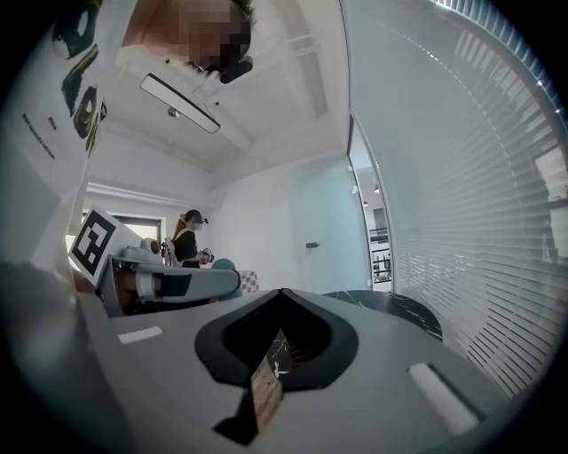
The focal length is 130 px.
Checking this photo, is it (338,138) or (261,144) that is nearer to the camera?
(338,138)

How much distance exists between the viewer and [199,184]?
2.726 metres

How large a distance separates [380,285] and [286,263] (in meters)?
1.717

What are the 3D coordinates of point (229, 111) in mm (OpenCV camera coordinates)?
(-1005, -2094, 1928)

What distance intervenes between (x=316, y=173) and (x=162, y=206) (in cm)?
298.5

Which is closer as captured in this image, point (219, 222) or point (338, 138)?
point (338, 138)

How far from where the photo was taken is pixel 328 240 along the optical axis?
6.470ft

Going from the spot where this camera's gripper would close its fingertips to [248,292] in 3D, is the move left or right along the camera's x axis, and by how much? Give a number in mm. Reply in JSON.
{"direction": "left", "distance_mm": 452}

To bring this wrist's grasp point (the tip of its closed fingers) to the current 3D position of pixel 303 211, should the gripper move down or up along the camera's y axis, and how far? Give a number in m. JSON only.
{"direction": "up", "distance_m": 0.267}

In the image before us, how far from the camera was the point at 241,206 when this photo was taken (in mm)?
2604

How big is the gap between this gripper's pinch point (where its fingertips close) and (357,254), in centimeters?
207.7

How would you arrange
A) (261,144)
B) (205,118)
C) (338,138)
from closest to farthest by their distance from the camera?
1. (205,118)
2. (338,138)
3. (261,144)

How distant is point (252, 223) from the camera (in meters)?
2.480

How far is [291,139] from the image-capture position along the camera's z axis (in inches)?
93.63

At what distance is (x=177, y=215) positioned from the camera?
2.352 meters

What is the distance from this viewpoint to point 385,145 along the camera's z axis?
709mm

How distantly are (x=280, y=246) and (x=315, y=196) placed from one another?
1012mm

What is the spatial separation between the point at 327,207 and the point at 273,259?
4.091 ft

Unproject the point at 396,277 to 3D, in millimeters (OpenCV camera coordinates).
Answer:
(897, 427, 844)

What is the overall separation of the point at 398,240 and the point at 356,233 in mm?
1077

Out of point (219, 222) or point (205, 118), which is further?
point (219, 222)

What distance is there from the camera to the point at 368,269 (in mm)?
1759

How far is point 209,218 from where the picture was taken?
291.7 centimetres

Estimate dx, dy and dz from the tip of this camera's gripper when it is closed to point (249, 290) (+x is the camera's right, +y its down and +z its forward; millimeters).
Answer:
(-445, 818, 1533)

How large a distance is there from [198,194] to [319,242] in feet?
8.965

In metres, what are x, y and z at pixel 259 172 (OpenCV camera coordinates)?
(-0.480, -1.028, 2.510)

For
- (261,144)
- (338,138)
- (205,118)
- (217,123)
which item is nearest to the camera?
(205,118)
